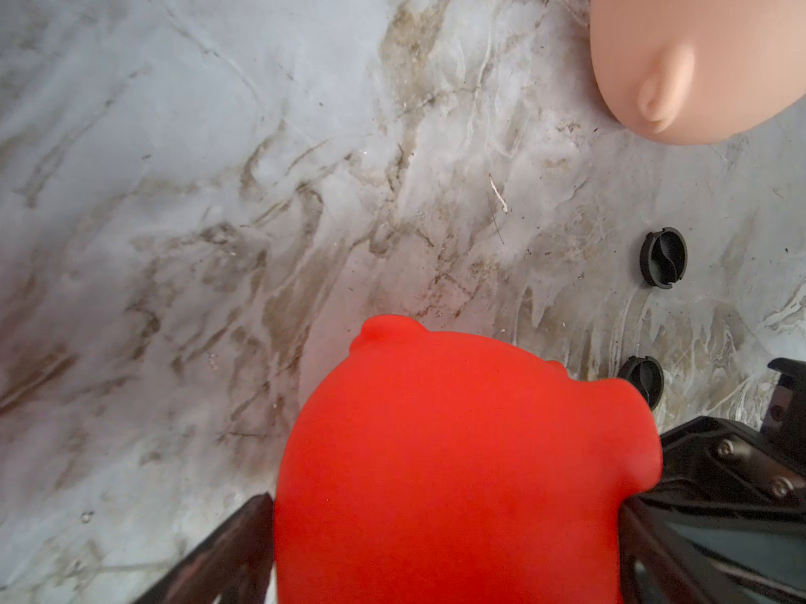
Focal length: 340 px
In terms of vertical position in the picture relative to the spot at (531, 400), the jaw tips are further down.
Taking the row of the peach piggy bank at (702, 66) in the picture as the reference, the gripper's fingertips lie below it.
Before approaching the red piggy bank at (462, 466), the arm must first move 4 millimeters right and 25 millimeters up.
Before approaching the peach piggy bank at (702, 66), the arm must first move 98 millimeters right and 108 millimeters up.
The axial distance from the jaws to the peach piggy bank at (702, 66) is 93 millimeters.
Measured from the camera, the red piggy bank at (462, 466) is 77 millimeters away.
